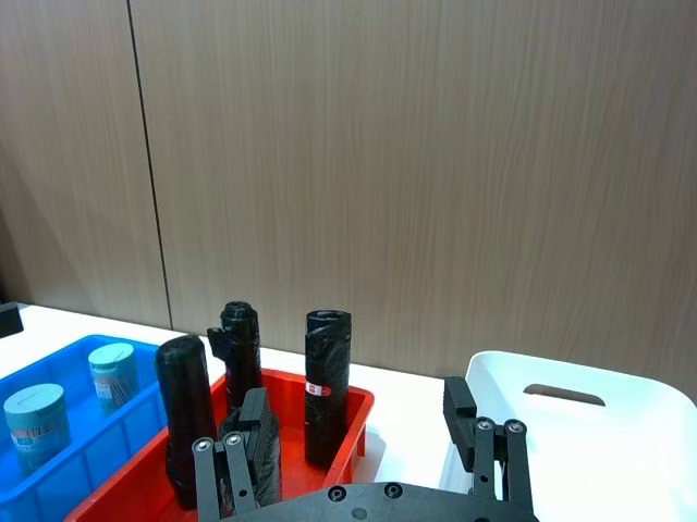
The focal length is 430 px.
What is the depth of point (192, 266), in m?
0.700
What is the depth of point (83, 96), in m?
0.662
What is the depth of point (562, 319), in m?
0.544
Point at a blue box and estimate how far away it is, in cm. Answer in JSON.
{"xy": [45, 495], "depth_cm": 35.5}
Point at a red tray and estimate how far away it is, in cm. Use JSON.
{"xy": [138, 494], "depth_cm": 36.9}
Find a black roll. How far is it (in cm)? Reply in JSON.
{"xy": [328, 337], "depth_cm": 41.6}
